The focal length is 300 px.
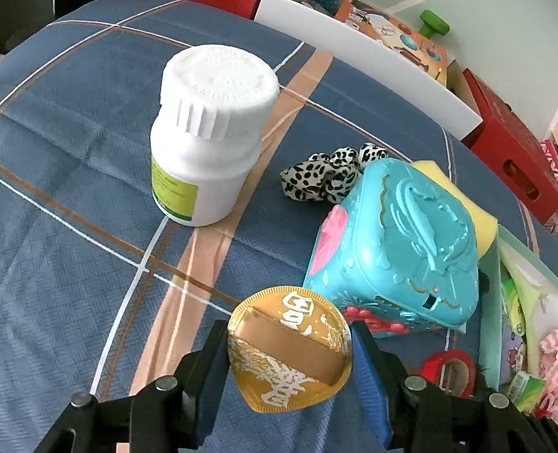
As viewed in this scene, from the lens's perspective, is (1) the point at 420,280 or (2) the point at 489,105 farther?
(2) the point at 489,105

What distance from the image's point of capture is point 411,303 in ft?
0.372

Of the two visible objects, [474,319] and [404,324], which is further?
[474,319]

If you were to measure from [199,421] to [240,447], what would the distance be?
3.81 inches

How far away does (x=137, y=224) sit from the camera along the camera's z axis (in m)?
0.168

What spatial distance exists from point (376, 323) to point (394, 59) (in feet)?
1.298

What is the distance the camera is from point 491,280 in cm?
23.0

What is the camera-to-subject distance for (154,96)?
0.215 meters

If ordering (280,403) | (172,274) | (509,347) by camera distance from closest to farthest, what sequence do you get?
(280,403) < (172,274) < (509,347)

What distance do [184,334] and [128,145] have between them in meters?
0.138

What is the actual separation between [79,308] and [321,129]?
239mm

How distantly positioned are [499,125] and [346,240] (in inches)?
20.76

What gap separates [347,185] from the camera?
0.597 feet

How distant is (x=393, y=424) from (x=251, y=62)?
0.144 metres

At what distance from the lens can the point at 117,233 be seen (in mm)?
161

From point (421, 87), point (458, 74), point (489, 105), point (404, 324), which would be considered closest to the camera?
point (404, 324)

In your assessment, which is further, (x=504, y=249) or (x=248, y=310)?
(x=504, y=249)

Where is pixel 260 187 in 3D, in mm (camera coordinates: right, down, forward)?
(-14, -28, 210)

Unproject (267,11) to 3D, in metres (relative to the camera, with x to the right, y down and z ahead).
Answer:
(-0.019, -0.333, 0.365)

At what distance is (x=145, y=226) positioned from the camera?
0.558 feet

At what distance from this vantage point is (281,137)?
23.9cm

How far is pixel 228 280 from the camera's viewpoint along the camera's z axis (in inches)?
6.80

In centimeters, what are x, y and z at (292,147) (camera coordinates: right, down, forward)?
(1.1, -6.6, 23.8)
